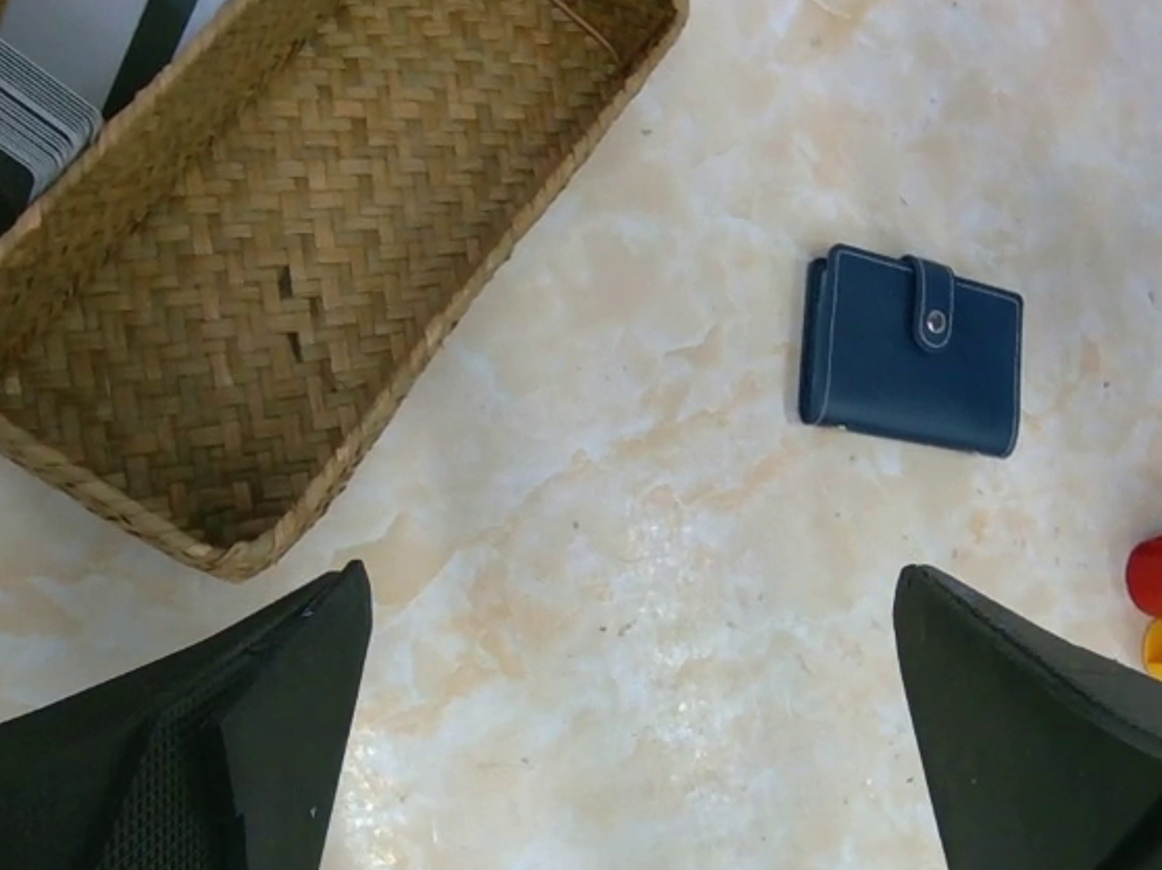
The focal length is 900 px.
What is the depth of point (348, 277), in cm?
32.2
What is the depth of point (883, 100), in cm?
41.6
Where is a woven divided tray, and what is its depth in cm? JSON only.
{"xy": [175, 346], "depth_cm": 30.0}
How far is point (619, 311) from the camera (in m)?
0.360
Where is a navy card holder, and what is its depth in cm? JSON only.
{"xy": [911, 327], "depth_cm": 38.7}
